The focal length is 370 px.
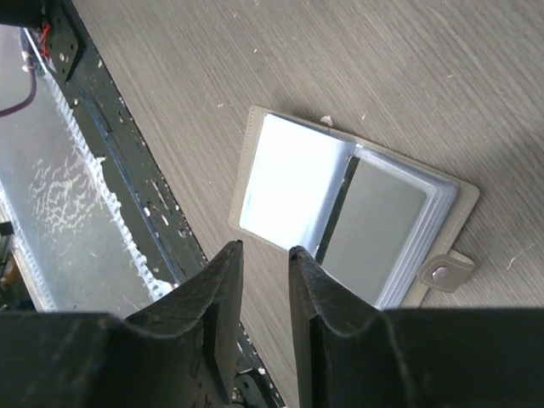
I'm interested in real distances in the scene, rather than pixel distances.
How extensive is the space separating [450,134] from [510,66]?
0.043m

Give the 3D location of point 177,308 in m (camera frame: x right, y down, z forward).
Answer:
(-0.021, 0.024, 0.082)

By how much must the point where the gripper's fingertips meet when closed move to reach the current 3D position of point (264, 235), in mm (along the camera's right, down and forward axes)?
(-3, 5, 140)

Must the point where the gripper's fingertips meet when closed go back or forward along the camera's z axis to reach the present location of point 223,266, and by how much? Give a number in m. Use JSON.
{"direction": "back", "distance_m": 0.033}

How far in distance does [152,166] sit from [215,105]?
0.394 feet

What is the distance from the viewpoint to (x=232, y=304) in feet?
0.394

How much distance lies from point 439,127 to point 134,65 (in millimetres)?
313

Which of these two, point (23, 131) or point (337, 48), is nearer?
point (337, 48)

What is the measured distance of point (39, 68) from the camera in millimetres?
520

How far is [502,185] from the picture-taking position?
19.9cm

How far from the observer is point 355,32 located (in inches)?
9.18

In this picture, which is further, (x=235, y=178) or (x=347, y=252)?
(x=235, y=178)

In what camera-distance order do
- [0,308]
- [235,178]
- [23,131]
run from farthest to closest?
[0,308]
[23,131]
[235,178]

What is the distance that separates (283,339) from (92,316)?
0.316 m

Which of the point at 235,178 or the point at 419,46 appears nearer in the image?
the point at 419,46

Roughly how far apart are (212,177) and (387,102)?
0.579 ft

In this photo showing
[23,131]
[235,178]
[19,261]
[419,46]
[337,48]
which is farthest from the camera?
[19,261]

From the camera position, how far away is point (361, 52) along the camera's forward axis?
0.766ft

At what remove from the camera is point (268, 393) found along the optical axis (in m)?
0.356

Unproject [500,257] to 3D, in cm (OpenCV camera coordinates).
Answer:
(13.0, 3.0, 20.7)

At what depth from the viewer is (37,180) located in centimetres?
60.7

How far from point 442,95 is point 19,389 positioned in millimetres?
228

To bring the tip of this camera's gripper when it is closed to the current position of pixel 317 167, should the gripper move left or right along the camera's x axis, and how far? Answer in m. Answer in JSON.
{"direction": "right", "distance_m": 0.034}

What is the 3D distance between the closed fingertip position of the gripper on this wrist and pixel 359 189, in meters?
0.109

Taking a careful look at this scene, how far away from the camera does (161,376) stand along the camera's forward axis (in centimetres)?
5.3

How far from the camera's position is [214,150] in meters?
0.336

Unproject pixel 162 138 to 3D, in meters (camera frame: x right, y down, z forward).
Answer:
(-0.113, -0.067, 0.381)
